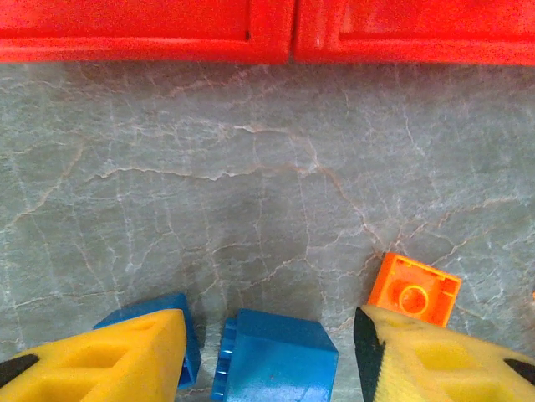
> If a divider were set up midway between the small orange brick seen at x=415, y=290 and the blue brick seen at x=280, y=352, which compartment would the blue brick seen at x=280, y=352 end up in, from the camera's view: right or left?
Left
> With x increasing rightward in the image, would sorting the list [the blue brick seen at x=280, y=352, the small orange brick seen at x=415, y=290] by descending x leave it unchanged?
No
